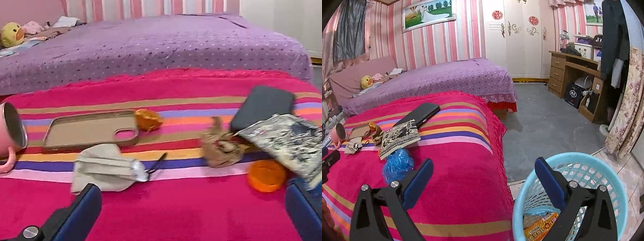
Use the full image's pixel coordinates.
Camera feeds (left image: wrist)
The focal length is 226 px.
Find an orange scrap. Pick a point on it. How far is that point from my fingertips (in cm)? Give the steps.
Where the fingertips would meet: at (191, 181), depth ~ 13.1 cm
Orange scrap: at (148, 119), depth ~ 30.3 cm
Forward = object depth - fingertip depth = 30.3 - 13.1 = 17.2 cm
Right of the fingertips ~ -5.8 cm
Down from the fingertips ~ -4.0 cm
Straight-line distance = sqrt(forward**2 + right**2 + down**2) = sqrt(17.2**2 + (-5.8)**2 + (-4.0)**2) = 18.6 cm
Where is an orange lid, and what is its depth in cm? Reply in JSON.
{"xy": [266, 176], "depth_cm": 22.5}
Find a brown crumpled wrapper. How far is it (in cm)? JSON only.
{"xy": [221, 146], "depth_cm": 24.3}
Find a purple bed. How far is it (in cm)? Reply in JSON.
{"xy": [138, 48], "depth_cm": 96.4}
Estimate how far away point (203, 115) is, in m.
0.341
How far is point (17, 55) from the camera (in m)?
1.069
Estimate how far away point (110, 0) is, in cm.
245.1
